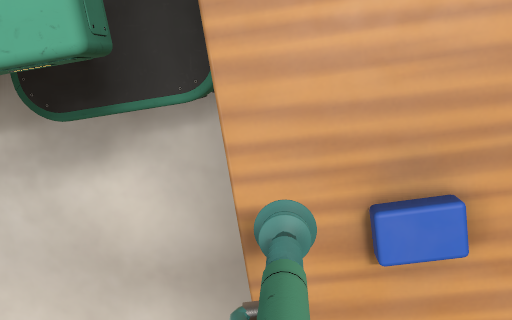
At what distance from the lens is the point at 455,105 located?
0.29 meters

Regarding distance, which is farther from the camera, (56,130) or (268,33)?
(56,130)

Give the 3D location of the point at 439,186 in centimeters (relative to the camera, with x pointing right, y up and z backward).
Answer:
(12.8, -1.8, -30.4)

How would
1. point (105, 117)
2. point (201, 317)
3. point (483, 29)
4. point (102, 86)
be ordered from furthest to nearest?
point (201, 317) → point (105, 117) → point (102, 86) → point (483, 29)

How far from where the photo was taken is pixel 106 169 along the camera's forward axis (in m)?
1.30

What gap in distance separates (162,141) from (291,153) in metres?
1.01

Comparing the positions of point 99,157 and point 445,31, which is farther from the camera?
point 99,157

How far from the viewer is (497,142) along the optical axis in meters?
0.29

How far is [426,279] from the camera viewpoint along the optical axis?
319mm

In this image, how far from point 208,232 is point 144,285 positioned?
0.28 m

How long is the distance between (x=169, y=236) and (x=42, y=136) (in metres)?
0.48

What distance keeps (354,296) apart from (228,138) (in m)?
0.15

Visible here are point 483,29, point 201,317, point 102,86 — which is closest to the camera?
point 483,29

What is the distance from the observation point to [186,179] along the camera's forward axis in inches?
50.75

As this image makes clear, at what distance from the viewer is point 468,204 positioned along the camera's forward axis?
30.5 cm

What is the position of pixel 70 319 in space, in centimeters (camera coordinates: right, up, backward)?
(-60.1, -51.7, -141.6)

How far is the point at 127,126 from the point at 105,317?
2.065ft

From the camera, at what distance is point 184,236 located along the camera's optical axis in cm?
132.8

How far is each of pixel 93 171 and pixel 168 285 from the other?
42.0 centimetres

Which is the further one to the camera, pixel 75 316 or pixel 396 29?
pixel 75 316

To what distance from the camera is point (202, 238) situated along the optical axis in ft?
4.35

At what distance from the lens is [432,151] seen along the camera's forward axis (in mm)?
299

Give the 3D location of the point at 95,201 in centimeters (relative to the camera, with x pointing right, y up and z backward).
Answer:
(-48.6, -12.6, -132.3)
